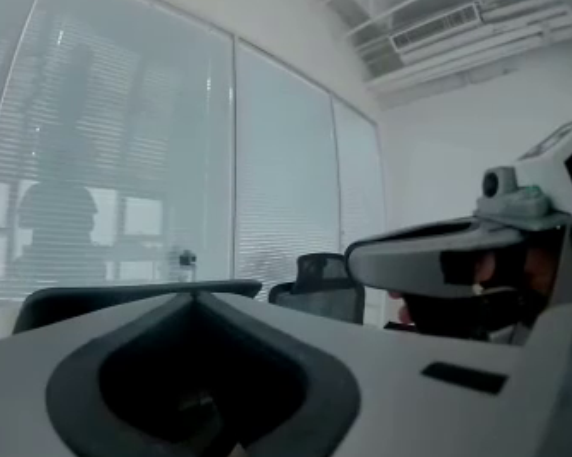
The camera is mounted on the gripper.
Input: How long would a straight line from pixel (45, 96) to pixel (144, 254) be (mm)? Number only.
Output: 711
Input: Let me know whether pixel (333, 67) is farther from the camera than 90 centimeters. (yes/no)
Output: Yes
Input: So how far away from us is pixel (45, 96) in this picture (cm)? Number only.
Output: 54.4
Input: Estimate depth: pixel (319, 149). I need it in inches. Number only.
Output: 74.1
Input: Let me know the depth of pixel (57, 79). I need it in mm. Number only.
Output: 566
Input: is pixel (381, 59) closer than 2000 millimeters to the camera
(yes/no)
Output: No
